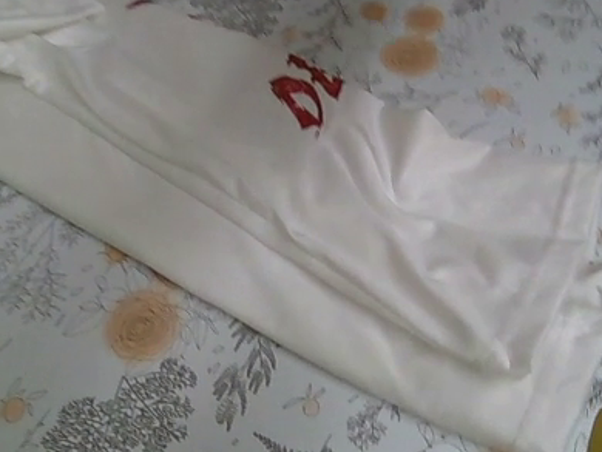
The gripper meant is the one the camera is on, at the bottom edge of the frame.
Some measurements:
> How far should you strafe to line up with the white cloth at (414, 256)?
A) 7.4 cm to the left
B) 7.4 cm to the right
B) 7.4 cm to the right
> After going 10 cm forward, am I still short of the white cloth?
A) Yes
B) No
A) Yes
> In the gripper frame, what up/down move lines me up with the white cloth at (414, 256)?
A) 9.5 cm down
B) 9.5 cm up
A) 9.5 cm down
